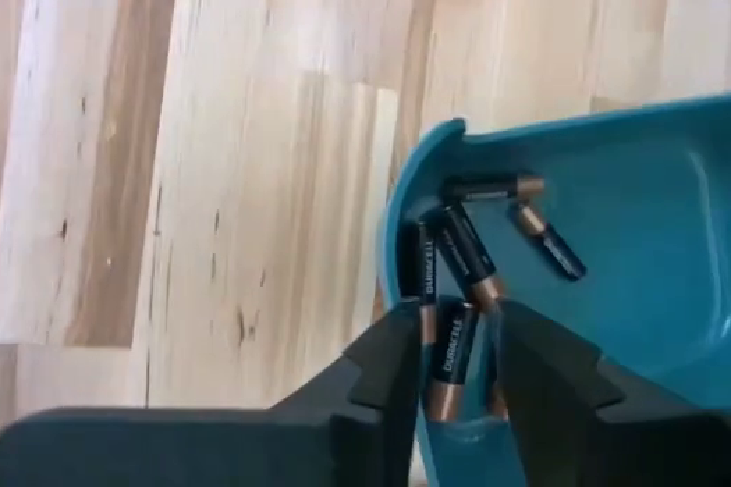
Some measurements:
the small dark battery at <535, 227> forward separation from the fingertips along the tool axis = 92 mm
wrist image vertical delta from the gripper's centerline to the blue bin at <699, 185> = up by 4 mm
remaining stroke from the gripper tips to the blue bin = 125 mm
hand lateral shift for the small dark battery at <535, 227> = right by 39 mm
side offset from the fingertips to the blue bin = right by 129 mm
